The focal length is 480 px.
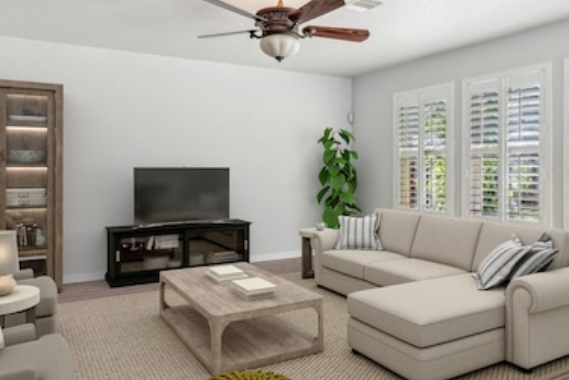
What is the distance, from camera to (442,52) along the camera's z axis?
19.1 ft

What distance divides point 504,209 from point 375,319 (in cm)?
278

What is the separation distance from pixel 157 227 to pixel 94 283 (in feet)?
3.10

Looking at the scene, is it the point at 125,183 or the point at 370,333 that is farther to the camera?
the point at 125,183

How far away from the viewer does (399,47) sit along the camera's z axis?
18.4 feet

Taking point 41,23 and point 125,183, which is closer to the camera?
point 41,23

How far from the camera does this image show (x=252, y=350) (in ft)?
11.3

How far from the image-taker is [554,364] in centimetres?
323

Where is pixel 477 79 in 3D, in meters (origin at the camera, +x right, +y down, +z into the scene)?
(2.23, -1.27, 5.40)

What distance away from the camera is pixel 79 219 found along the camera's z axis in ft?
18.9

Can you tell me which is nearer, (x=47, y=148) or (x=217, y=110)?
(x=47, y=148)

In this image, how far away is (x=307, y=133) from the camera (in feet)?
23.7

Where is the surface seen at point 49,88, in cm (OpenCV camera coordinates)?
(-248, -107, 510)

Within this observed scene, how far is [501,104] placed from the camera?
515 centimetres

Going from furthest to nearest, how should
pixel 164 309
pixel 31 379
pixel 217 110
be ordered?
pixel 217 110 → pixel 164 309 → pixel 31 379

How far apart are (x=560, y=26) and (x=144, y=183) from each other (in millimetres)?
4812

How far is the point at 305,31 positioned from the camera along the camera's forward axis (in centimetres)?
356

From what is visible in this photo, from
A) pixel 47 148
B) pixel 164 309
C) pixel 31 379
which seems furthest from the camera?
pixel 47 148

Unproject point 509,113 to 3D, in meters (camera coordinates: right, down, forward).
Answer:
(2.44, -0.84, 5.08)

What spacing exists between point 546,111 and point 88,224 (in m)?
5.22

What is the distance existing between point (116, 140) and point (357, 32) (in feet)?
11.8

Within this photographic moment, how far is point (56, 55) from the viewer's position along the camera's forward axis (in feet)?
18.1

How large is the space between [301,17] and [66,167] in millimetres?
3680
